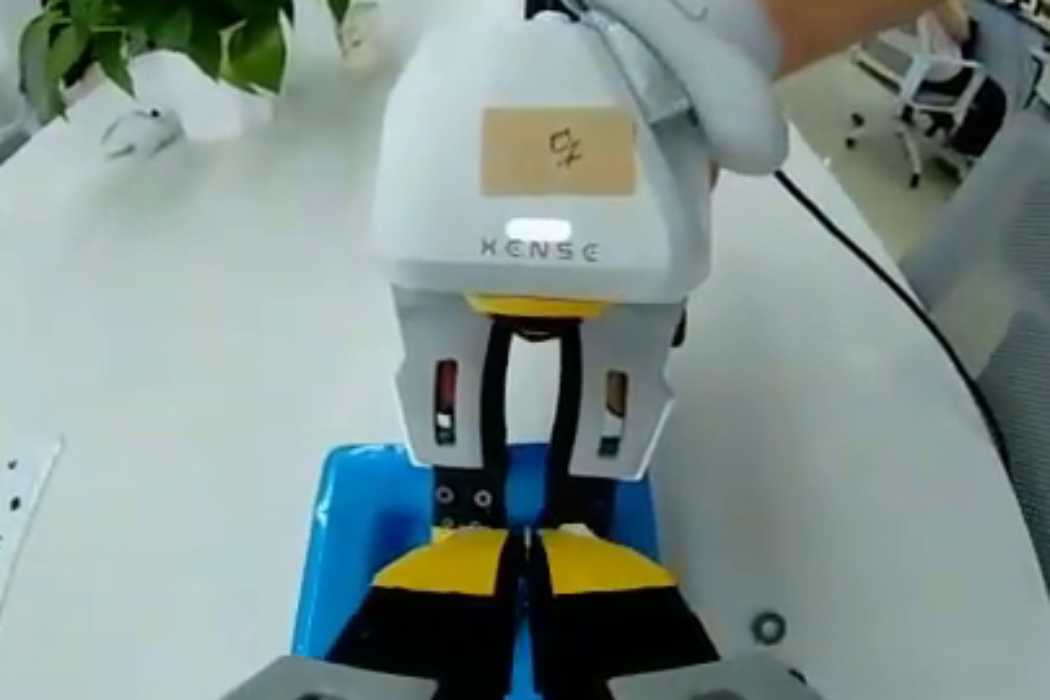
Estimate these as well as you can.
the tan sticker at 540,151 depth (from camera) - 0.09 m.
